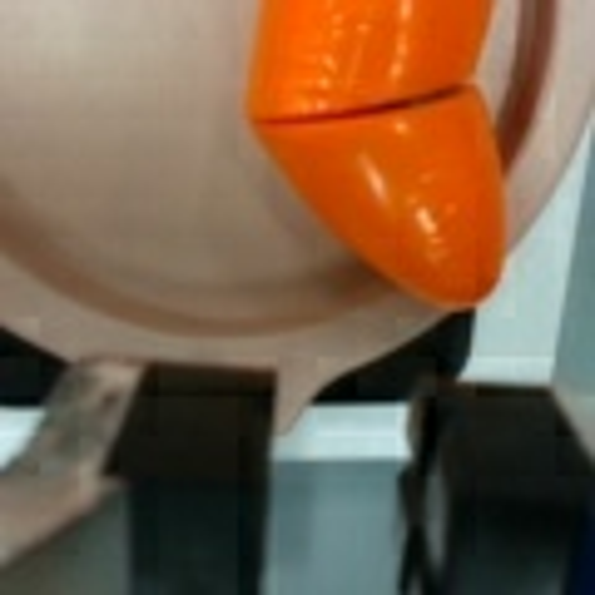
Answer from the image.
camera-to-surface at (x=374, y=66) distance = 4.1 inches
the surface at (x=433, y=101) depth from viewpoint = 4.3 inches
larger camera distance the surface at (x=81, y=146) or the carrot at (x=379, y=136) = the surface at (x=81, y=146)
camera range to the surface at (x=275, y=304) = 5.8 inches
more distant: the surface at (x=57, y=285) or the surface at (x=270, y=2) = the surface at (x=57, y=285)
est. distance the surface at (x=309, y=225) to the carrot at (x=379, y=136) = 1.5 inches
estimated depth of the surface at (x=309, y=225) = 5.7 inches
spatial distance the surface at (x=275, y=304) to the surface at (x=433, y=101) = 2.1 inches
